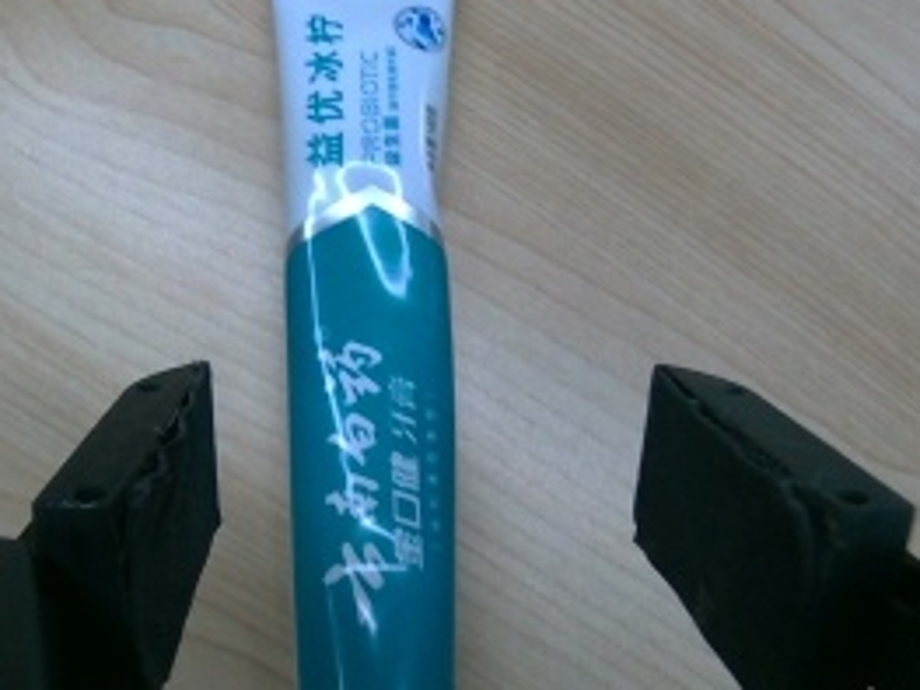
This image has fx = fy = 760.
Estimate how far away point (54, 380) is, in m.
0.17
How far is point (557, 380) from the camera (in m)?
0.17
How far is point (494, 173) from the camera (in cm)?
18.1
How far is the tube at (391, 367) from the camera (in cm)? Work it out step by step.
Actual span ≈ 3.4 cm
Endpoints: (288, 367), (453, 367)
Apparent span = 453 - 288 = 165 px
Distance from the camera = focal length × actual span / apparent span = 760 × 3.4 / 165 = 15.7 cm
